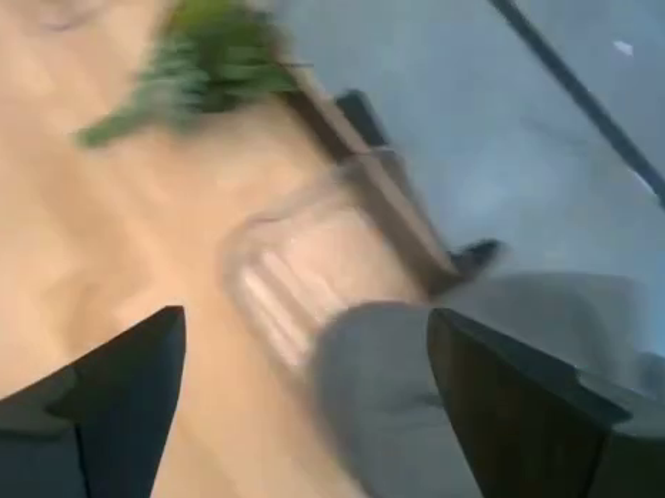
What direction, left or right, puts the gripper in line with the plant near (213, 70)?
Pretty sure it's left.
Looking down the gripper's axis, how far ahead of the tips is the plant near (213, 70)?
Roughly 304mm ahead of the tips.
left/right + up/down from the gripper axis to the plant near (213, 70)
Move 57mm left and 67mm up.
